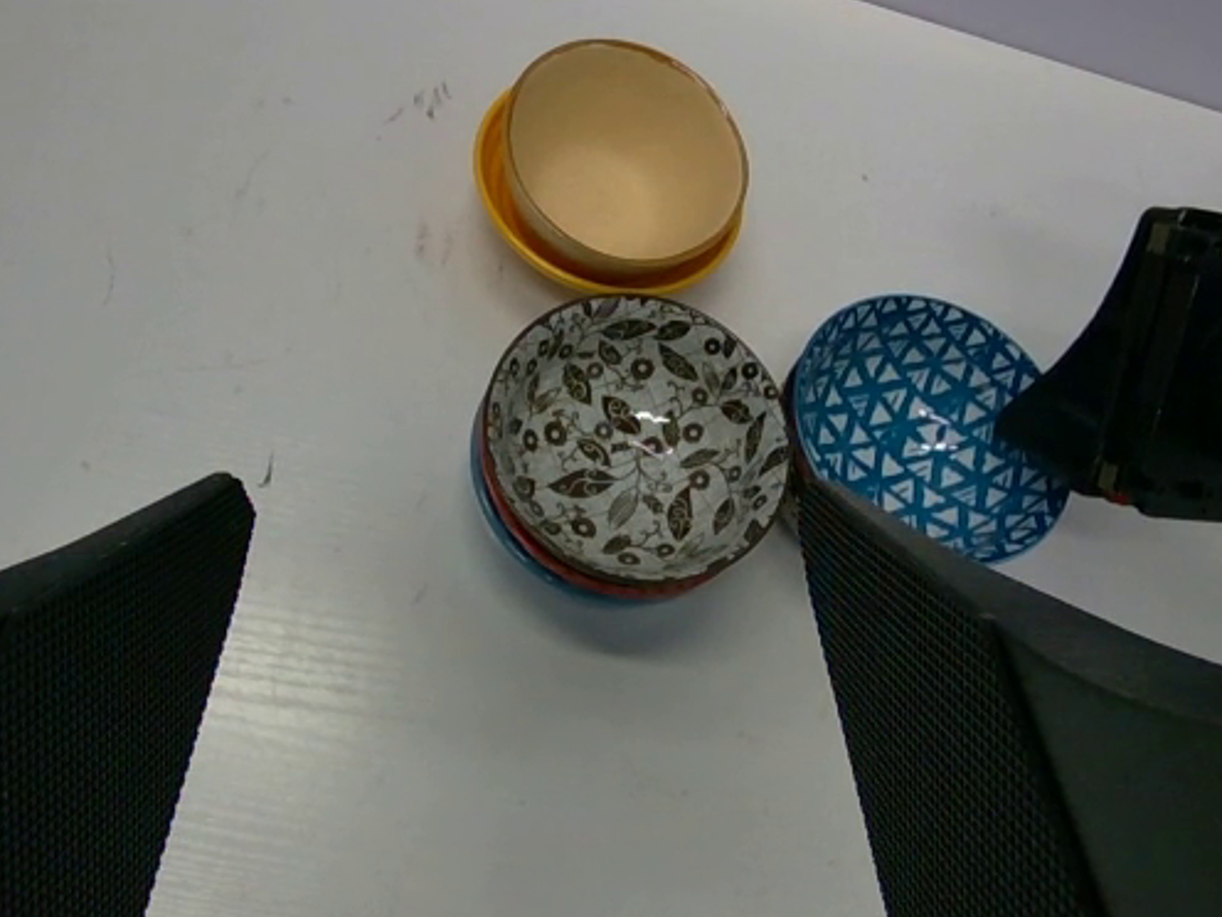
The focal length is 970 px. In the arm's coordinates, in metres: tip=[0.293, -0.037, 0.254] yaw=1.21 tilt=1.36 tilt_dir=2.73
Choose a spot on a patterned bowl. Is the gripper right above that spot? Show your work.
Patterned bowl: pixel (910, 378)
Going straight down, the gripper lands at: (382, 720)
Error right in the image ≈ 0.207 m
Error up in the image ≈ 0.144 m
Image right, in the arm's axes = (cos(yaw), sin(yaw)) = (cos(1.21), sin(1.21)) = (0.353, 0.936)
Image up, in the arm's axes = (-sin(yaw), cos(yaw)) = (-0.936, 0.353)
Move = error right * image right + error up * image up = 0.207 * (0.353, 0.936) + 0.144 * (-0.936, 0.353) = (-0.062, 0.245) m
New position = tip + move = (0.293, -0.037) + (-0.062, 0.245) = (0.231, 0.208) m
Length of the move = sqrt((-0.062)^2 + 0.245^2) = 0.253 m
Lined up (within 0.02 m)? 0.253 >= 0.02, so no
